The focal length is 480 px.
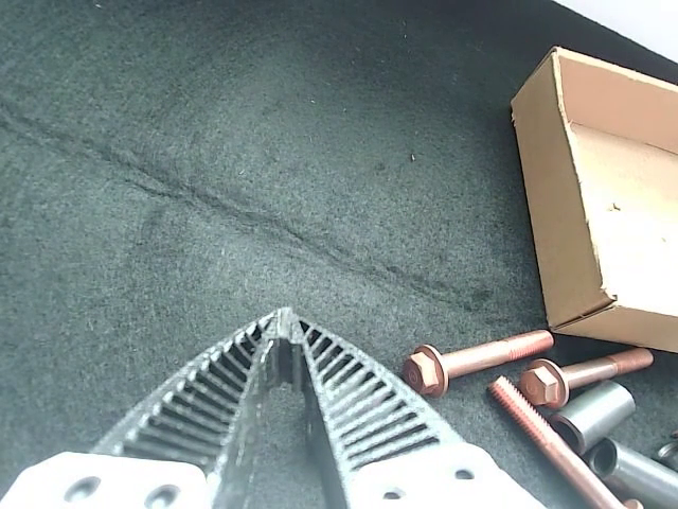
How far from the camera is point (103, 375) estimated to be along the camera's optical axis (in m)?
0.15

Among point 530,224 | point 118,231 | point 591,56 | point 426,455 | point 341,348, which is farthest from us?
point 591,56

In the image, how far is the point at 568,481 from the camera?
0.576ft

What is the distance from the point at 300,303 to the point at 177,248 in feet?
0.17

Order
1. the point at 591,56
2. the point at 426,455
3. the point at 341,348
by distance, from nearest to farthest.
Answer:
the point at 426,455
the point at 341,348
the point at 591,56

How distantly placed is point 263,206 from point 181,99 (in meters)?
0.06

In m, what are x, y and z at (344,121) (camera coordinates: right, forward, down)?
(0.008, 0.237, -0.061)

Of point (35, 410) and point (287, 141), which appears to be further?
point (287, 141)

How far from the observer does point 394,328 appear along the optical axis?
0.625 ft

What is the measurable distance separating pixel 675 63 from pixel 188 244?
397 millimetres

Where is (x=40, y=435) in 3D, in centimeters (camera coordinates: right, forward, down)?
(-8.5, 14.3, 5.6)

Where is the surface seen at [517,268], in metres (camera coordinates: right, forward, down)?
(0.088, 0.225, 0.010)

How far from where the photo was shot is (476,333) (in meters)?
0.20

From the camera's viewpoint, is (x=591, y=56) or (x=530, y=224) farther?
(x=591, y=56)

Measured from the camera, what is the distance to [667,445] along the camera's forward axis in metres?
0.20

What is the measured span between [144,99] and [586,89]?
0.777 ft

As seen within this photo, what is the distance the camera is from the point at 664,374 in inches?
8.78

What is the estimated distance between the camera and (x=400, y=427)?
8.7 centimetres

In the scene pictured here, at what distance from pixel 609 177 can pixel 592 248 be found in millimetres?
104

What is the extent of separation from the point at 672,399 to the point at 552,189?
0.11 meters

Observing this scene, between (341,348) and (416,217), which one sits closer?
(341,348)

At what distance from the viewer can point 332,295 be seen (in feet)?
0.62

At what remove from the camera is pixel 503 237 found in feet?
0.76
